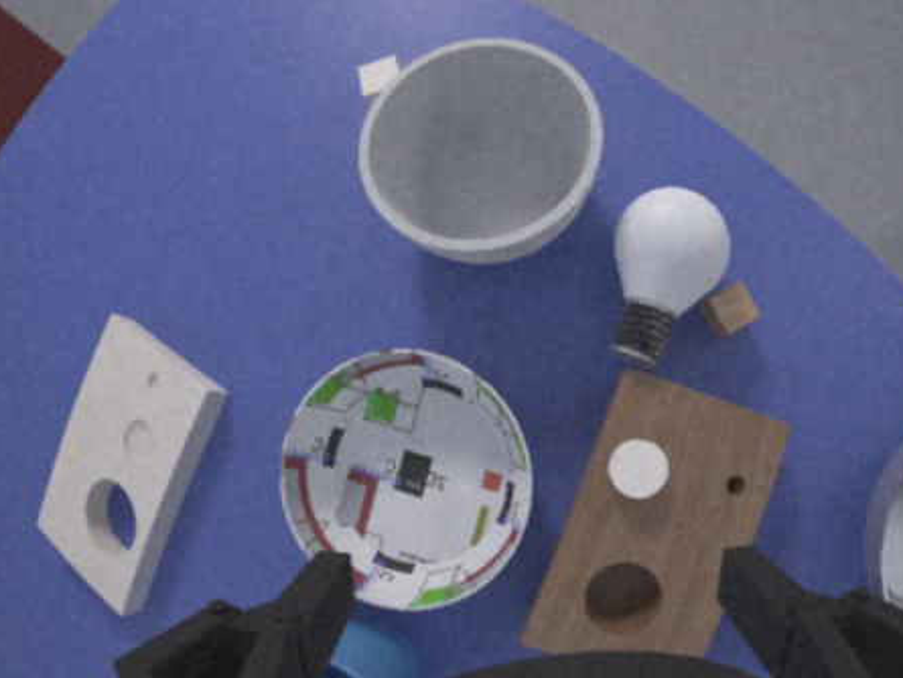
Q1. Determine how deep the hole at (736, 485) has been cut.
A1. 0.6 inches

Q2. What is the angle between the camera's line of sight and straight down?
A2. 15 deg

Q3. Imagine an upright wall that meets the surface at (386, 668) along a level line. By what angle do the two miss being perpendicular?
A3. 82 deg

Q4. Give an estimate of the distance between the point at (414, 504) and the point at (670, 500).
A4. 5.1 inches

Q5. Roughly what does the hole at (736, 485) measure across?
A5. 0.4 inches

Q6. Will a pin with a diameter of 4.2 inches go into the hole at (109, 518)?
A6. no

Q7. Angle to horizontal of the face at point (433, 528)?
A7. 0 deg

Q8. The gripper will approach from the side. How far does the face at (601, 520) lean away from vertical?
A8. 90 deg

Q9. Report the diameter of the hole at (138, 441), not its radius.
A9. 1.1 inches

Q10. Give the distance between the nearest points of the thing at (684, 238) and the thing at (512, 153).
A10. 0.8 inches

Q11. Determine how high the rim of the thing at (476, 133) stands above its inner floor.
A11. 2.3 inches

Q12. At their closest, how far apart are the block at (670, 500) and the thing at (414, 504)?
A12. 0.7 inches

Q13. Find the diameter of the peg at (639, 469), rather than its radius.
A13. 1.0 inches

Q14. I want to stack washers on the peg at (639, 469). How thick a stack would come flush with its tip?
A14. 0.5 inches

